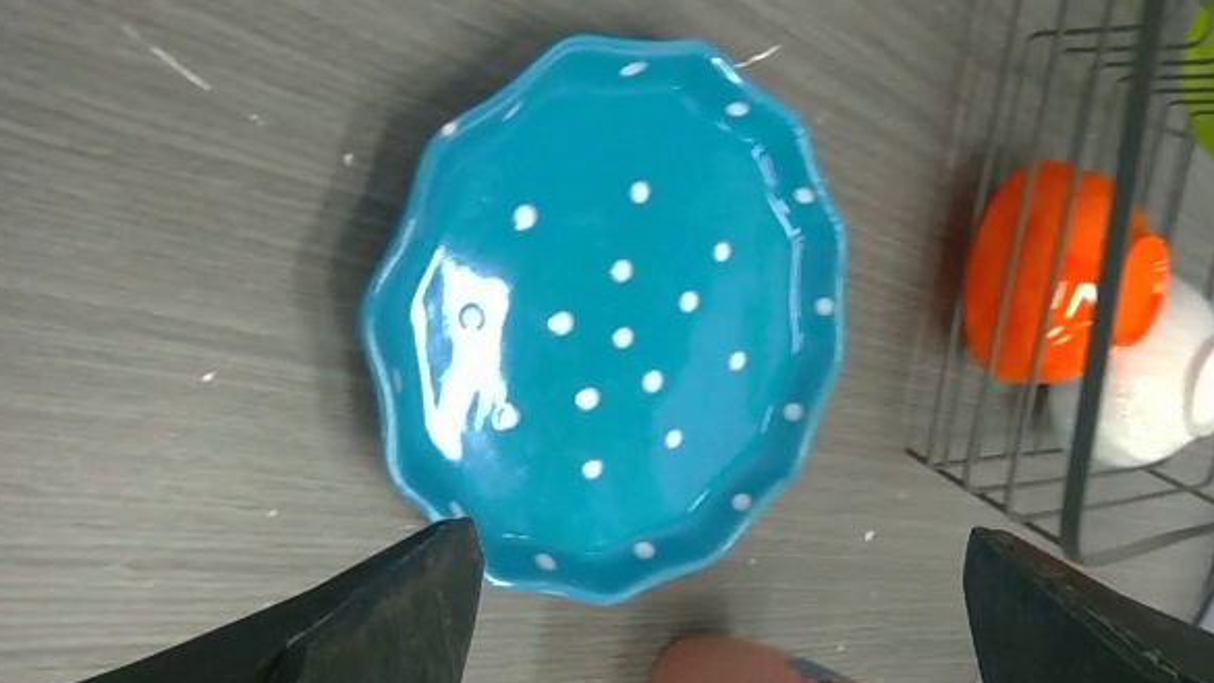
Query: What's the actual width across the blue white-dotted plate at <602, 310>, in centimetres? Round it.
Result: About 19 centimetres
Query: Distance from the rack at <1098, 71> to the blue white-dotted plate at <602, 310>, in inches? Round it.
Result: About 13 inches
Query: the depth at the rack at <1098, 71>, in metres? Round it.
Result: About 0.49 metres
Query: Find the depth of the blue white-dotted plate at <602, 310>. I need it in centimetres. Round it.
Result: About 32 centimetres
